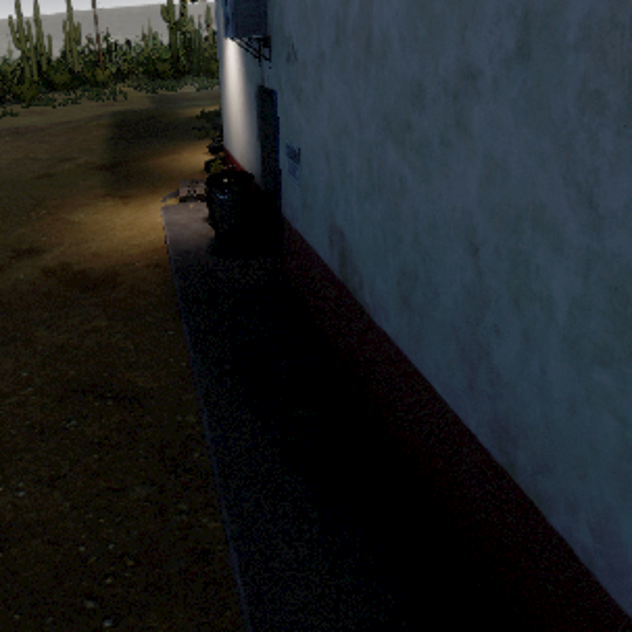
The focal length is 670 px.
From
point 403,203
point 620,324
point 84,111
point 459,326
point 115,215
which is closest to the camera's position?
point 620,324

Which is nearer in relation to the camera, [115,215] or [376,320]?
[376,320]

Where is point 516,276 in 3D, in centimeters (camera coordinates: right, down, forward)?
(85, -20, 324)

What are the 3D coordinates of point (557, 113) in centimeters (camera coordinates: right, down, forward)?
(90, -80, 275)

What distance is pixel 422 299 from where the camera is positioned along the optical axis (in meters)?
4.29

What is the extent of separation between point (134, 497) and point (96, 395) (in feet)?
4.67

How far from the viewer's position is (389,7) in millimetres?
4058

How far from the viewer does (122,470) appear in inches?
190

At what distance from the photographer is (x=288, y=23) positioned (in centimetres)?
636

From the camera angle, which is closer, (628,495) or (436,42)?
(628,495)

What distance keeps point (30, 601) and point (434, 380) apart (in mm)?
2667

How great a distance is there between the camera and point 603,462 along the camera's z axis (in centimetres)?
290

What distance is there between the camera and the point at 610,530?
2.95m

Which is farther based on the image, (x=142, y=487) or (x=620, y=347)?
(x=142, y=487)

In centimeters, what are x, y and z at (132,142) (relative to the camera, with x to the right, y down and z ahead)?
(-501, -471, 1715)

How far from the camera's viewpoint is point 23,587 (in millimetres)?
3844

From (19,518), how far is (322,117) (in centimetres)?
393

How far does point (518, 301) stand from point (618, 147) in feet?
3.09

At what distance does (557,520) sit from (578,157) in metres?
1.57

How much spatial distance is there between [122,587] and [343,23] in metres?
4.07

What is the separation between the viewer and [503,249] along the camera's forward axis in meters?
3.30

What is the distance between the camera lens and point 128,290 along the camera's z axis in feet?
25.8

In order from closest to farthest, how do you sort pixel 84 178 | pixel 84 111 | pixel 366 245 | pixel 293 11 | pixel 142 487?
pixel 142 487
pixel 366 245
pixel 293 11
pixel 84 178
pixel 84 111
